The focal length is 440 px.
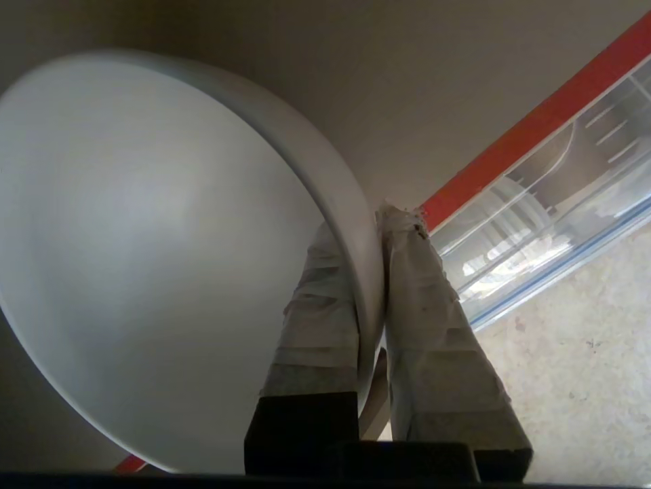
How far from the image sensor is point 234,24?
0.183m

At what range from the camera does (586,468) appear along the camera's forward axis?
0.619 m

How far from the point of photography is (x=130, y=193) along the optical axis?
15.3cm

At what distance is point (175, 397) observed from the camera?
0.504 ft

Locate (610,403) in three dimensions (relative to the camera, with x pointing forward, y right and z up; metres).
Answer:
(0.592, 0.397, -0.221)

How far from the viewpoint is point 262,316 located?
0.157m

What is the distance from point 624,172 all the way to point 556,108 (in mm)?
202

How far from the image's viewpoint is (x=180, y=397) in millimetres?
154

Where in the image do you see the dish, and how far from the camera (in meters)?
[154,259], 0.161 meters

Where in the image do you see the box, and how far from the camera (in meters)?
(607,162), 0.297 meters

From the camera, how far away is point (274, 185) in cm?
14.9

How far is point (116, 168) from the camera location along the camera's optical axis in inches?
5.79

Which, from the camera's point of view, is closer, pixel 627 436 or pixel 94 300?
pixel 94 300

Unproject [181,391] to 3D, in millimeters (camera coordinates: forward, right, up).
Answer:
(155, -51, -52)

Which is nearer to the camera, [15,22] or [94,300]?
[94,300]

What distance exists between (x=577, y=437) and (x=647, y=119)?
52.2cm

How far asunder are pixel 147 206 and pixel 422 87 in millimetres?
107

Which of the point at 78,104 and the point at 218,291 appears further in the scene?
the point at 218,291
